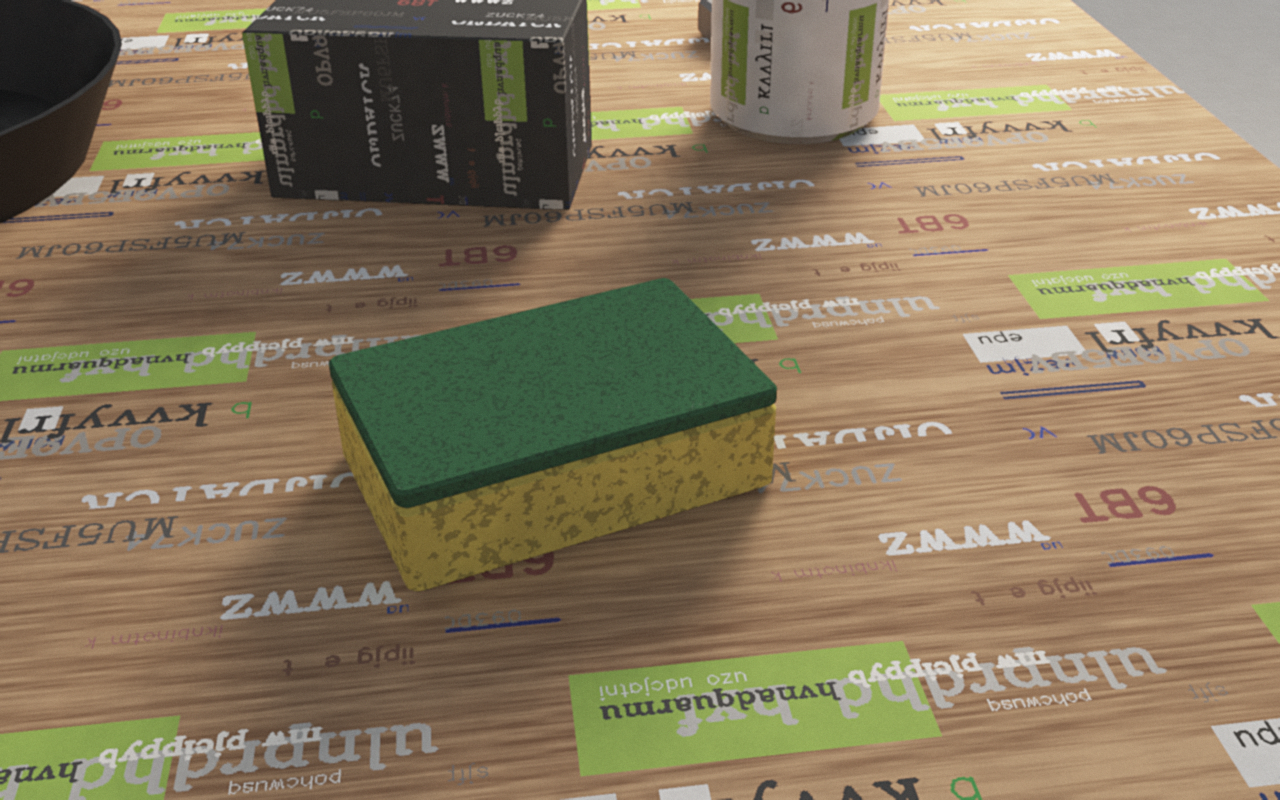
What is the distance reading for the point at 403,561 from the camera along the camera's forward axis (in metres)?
0.359

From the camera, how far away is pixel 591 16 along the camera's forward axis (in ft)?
2.483

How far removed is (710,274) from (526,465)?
176mm

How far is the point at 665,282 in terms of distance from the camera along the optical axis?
43.3cm

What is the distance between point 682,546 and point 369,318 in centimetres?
16.7

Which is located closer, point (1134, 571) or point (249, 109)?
point (1134, 571)

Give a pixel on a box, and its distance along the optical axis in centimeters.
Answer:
[423,100], 53.5 centimeters

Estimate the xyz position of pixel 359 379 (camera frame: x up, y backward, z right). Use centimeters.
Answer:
(0.6, -38.7, -8.1)

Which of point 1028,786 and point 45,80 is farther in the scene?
point 45,80

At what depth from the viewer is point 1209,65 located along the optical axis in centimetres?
312.8

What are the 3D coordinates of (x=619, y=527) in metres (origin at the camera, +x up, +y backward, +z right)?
(-0.036, -0.383, -0.006)

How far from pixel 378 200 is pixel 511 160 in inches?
2.41

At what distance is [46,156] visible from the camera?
1.799 ft

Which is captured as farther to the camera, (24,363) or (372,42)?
(372,42)

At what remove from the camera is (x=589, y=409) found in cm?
37.4

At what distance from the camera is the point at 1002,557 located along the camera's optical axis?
37.5cm

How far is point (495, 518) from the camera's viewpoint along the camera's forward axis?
14.22 inches

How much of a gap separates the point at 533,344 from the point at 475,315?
3.54 inches
